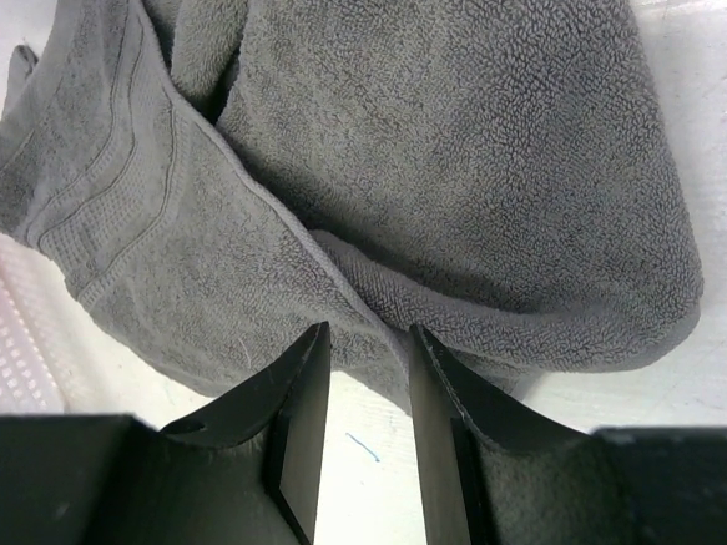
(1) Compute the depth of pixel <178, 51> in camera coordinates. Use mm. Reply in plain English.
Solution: Seen from the camera, pixel <178, 51> lies at a depth of 181 mm.
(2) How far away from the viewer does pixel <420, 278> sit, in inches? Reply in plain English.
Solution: Relative to the camera, pixel <420, 278> sits at a depth of 7.3 in.
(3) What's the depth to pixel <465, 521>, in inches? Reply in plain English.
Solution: The z-distance from the camera to pixel <465, 521> is 2.4 in.
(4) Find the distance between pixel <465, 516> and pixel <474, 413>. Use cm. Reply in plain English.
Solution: Measured point to point, pixel <465, 516> and pixel <474, 413> are 2.2 cm apart.
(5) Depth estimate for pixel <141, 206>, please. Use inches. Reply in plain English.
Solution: From where the picture was taken, pixel <141, 206> is about 10.0 in away.
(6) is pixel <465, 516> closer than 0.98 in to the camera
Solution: No.
